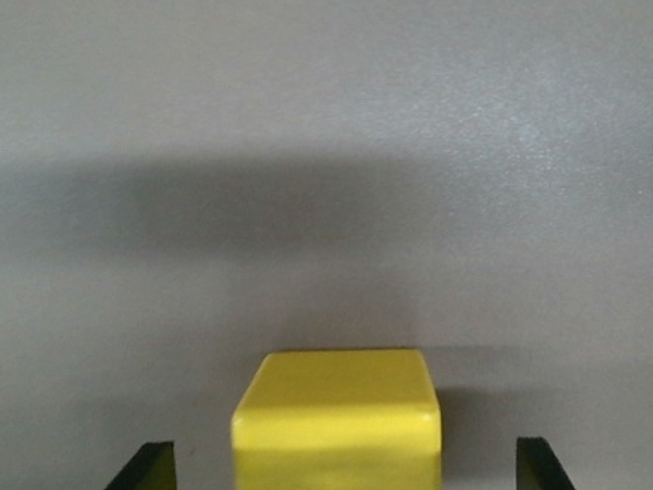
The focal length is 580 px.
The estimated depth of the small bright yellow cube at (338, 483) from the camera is 0.14 m.
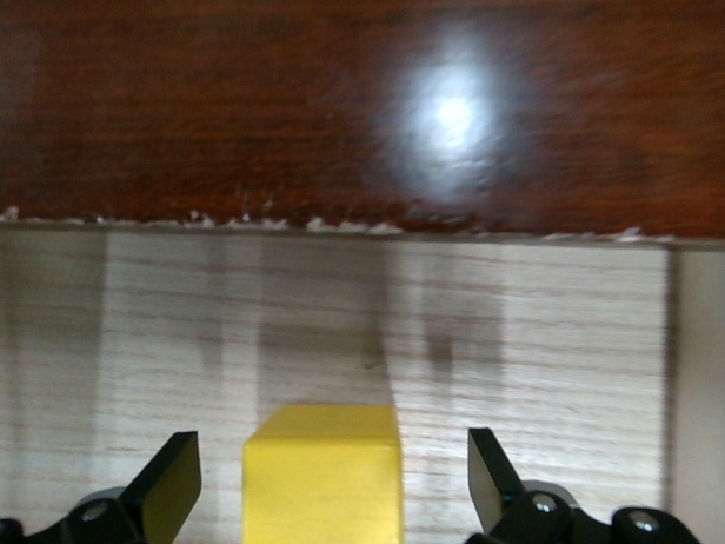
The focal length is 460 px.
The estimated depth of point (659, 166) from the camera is 0.10 m.
